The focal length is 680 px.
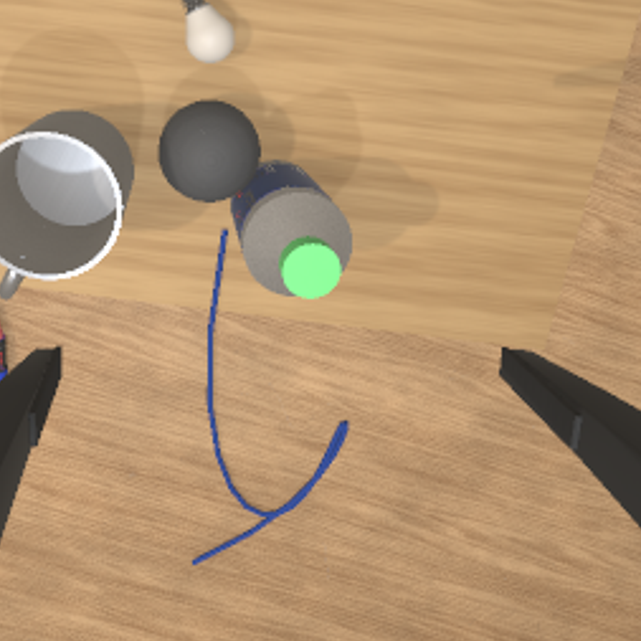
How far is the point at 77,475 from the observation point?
0.544 meters

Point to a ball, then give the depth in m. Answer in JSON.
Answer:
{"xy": [209, 150], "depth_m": 0.393}

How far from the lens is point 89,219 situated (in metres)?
0.455

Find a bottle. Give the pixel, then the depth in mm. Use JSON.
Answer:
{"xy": [290, 231], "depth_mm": 369}

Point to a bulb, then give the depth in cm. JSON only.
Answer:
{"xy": [206, 26], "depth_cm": 39.5}

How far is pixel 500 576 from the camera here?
656 millimetres

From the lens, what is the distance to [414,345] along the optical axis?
1.813 feet

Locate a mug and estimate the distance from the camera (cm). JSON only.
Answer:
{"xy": [51, 196], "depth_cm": 44.3}
